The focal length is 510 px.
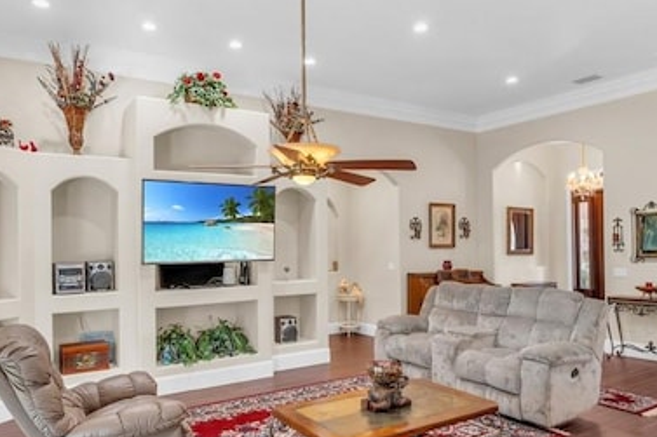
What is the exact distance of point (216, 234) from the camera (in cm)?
539

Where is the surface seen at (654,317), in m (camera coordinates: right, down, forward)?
(4.01, 1.24, 6.41)

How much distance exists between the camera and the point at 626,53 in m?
5.73

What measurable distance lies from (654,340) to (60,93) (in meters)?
7.27

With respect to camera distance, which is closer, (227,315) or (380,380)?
(380,380)

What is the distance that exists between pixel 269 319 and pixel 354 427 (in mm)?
3021

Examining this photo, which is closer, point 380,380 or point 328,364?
point 380,380

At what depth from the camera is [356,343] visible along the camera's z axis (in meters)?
7.48

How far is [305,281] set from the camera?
244 inches

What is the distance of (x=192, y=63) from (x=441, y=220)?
4296 mm

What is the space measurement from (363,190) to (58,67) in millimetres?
4808

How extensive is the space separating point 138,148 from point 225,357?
235 centimetres

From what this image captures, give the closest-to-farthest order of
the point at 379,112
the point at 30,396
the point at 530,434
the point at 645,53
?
the point at 30,396 → the point at 530,434 → the point at 645,53 → the point at 379,112

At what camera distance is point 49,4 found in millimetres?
4278

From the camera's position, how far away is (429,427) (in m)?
2.85

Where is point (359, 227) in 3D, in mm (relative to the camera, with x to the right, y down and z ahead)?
(497, 155, 8365)

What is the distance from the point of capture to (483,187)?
832 cm

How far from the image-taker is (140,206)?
4996 mm

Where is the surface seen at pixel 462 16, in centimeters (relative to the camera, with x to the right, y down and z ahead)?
(121, -182, 477)

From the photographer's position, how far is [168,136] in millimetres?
5630

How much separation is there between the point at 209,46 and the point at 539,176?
7.03 meters

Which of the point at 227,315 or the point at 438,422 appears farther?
the point at 227,315

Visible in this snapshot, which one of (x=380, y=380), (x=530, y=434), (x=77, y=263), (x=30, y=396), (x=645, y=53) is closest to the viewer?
(x=30, y=396)
